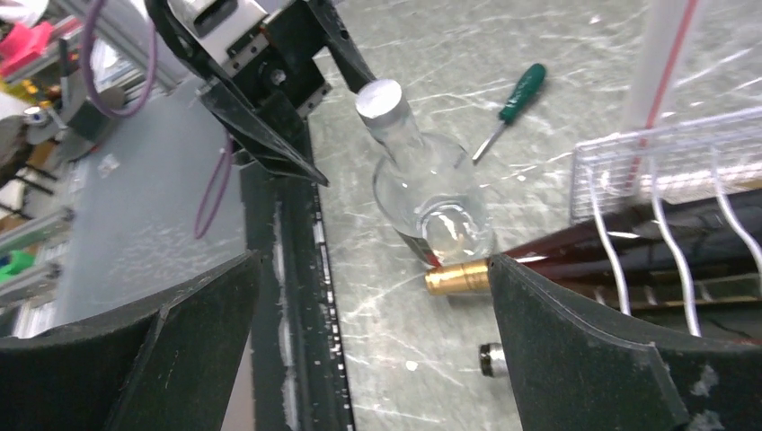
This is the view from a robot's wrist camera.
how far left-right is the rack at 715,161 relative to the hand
Right by 24.3 cm
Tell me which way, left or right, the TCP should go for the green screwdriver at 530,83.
Right
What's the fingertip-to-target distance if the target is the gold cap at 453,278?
About 24.9 cm
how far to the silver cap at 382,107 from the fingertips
About 13.3 cm
